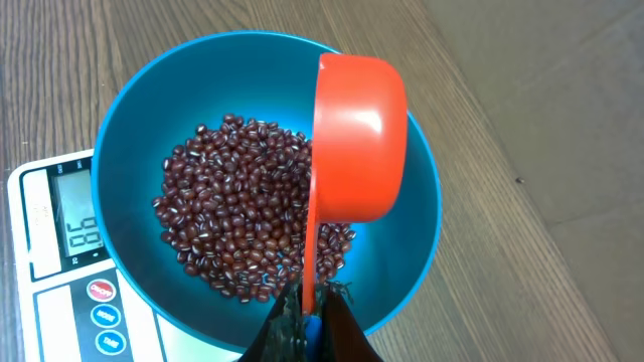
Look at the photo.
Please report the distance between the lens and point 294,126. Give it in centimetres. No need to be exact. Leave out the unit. 24
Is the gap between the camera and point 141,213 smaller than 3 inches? no
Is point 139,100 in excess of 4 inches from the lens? yes
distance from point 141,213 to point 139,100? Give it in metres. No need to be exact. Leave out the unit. 0.06
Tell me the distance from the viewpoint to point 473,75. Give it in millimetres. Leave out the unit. 400
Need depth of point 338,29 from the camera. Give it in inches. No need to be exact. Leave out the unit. 14
